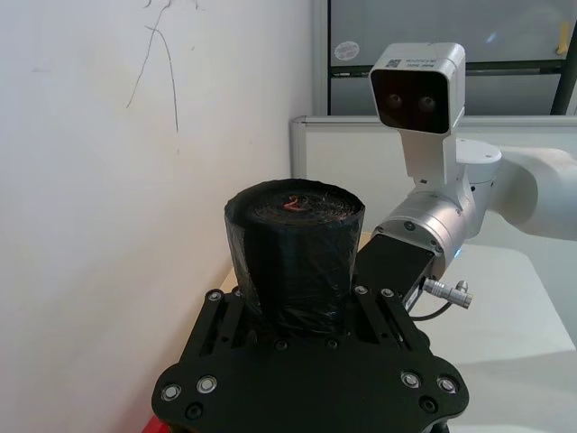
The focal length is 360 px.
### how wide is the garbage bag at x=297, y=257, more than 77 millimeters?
nope

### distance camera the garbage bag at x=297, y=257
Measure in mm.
It's 119 millimeters away.

